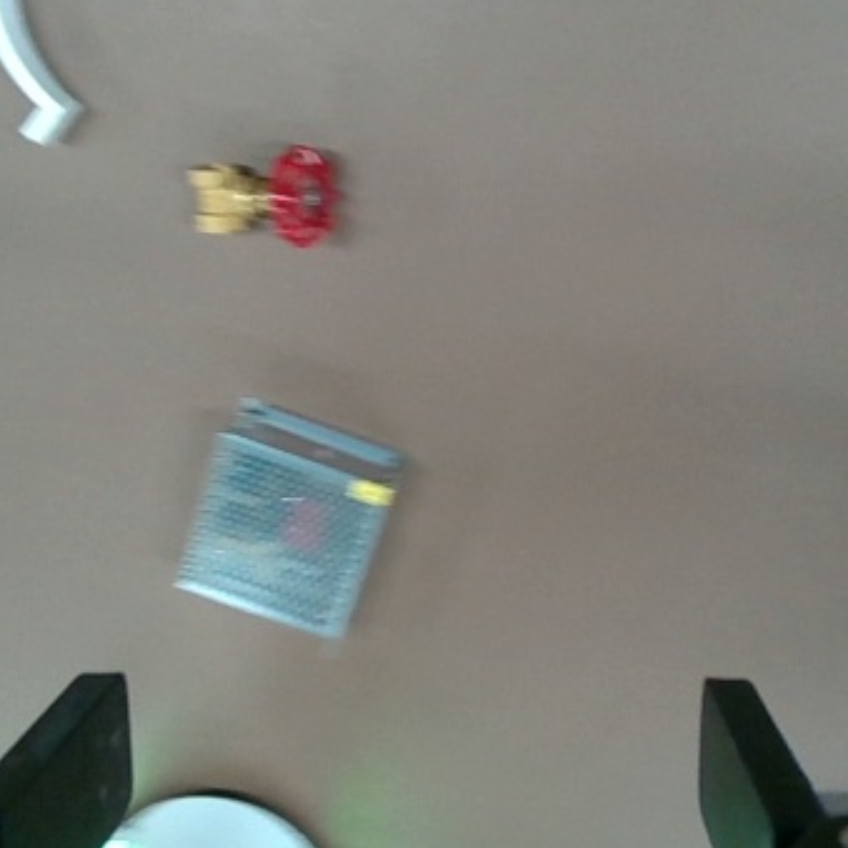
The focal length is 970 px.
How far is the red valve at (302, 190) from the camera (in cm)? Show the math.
True size ≈ 5.0 cm
Endpoints: (302, 146), (302, 246)
Size in the image = 246 − 146 = 100 px
Distance = focal length × true size / size in the image = 970 × 5.0 / 100 = 48.5 cm
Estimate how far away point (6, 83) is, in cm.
52.2
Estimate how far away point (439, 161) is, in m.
0.516
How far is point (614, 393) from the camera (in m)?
0.552
